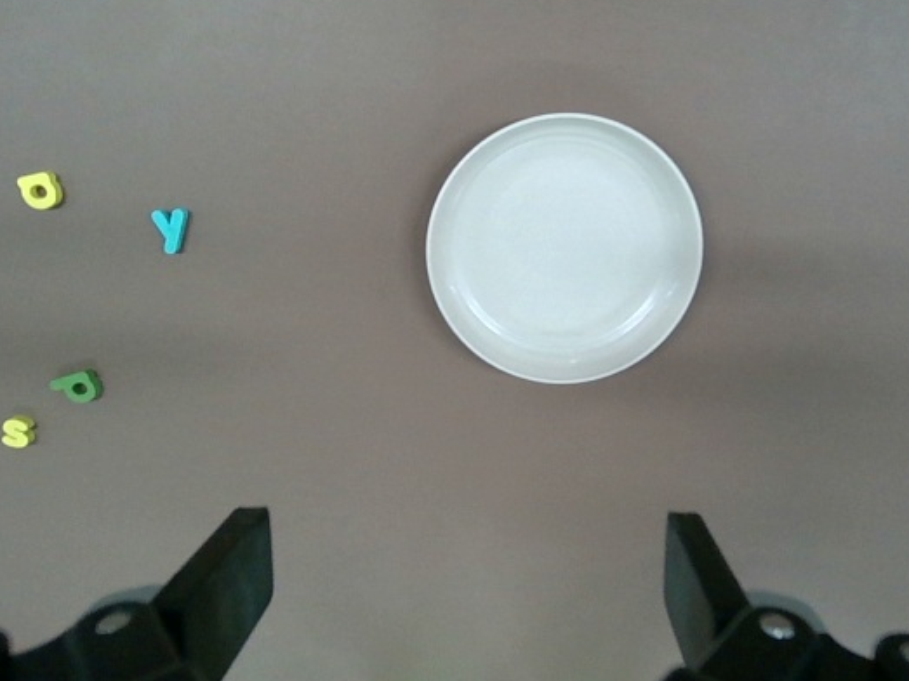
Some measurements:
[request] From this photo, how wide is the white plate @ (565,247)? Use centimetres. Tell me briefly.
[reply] Just about 19.6 centimeters.
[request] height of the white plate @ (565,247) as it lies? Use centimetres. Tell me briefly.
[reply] It stands 2.0 centimeters high.
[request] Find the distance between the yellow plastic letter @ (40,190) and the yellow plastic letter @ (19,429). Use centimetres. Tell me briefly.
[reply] ~19.4 centimeters
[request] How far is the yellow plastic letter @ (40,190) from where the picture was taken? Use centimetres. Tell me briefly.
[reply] It's about 48.7 centimeters away.
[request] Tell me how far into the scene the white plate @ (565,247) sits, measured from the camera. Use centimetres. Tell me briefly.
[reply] Looks like 50.0 centimeters.
